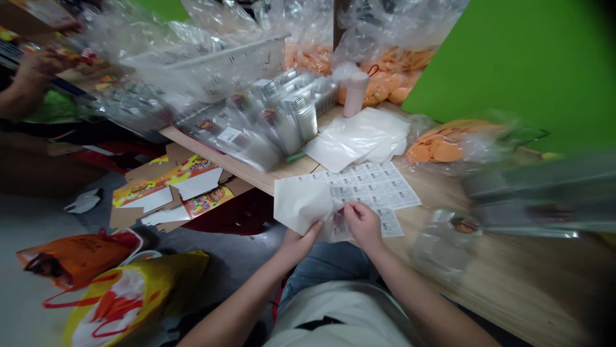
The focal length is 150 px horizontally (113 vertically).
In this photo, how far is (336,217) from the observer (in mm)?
349

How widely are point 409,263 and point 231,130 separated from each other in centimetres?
50.7

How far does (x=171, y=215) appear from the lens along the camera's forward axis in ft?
1.707

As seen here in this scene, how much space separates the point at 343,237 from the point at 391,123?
456 mm

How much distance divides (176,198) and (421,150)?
80.2cm

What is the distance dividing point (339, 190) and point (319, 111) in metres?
0.379

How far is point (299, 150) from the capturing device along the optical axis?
472 mm

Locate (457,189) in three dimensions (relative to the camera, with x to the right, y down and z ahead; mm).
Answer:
(376, 58, 390)

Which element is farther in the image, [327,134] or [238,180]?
[238,180]

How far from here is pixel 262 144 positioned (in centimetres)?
34.7

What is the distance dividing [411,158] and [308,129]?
320 millimetres

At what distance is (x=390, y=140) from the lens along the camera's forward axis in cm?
45.0

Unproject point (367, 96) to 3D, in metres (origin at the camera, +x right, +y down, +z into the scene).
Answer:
(0.193, -0.350, 0.525)

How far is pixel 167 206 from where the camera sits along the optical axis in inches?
20.67

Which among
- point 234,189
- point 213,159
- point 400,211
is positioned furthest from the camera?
point 234,189

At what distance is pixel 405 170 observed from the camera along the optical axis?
0.417 meters

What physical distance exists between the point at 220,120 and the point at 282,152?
0.569 feet

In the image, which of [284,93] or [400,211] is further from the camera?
[284,93]

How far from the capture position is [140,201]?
544 mm

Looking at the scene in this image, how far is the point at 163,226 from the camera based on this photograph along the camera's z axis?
0.505 meters

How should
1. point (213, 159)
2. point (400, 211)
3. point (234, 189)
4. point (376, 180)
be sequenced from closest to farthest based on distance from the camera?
point (400, 211) → point (376, 180) → point (213, 159) → point (234, 189)

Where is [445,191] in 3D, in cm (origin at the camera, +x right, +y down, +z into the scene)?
(34.5, 6.4, 38.7)
